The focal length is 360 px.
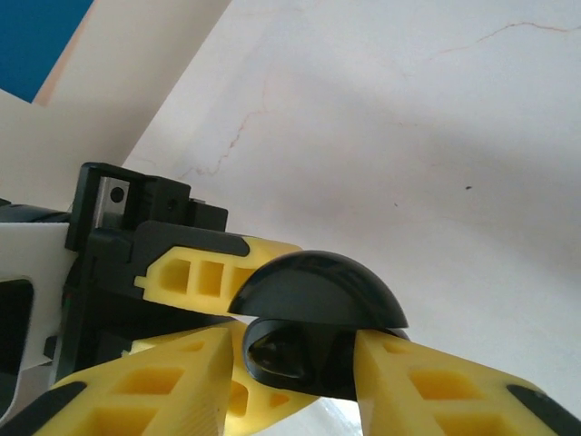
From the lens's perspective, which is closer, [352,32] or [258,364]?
[258,364]

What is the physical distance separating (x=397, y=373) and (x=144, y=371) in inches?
1.94

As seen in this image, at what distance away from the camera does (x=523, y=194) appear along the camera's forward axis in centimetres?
24.2

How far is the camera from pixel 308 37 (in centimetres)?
41.2

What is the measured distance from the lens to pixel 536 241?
9.03 inches

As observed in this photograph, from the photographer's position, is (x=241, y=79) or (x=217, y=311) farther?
(x=241, y=79)

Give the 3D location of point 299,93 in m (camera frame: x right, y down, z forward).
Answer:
(0.013, -0.136, 0.393)

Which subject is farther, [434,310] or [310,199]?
[310,199]

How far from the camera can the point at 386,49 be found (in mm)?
345

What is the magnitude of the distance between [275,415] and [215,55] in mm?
509

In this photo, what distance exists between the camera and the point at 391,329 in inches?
3.29

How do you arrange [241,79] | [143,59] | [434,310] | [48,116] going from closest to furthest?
1. [434,310]
2. [241,79]
3. [48,116]
4. [143,59]

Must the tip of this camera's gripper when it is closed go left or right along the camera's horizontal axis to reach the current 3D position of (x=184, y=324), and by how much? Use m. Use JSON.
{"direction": "left", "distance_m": 0.042}

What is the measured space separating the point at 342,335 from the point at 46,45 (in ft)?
1.916

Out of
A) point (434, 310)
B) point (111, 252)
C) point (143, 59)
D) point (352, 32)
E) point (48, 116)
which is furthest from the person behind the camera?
point (143, 59)

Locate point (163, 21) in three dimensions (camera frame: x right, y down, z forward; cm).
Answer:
(-19.5, -30.8, 55.7)

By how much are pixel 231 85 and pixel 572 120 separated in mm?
367

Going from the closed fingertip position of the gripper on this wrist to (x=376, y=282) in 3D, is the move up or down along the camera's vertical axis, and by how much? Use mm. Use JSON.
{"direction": "up", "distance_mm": 18}

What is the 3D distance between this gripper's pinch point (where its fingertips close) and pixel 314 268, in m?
0.023

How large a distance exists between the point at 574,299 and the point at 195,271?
22.5cm

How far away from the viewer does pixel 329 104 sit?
363 millimetres

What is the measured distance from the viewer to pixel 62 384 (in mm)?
63

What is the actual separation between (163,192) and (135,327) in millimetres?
55

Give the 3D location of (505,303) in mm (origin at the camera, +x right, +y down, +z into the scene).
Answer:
(141, 57, 229)

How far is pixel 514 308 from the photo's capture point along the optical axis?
0.739 ft

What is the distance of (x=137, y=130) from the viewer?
620 mm

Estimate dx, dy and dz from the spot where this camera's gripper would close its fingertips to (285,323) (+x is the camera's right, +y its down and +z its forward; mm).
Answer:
(-2, -5, 3)
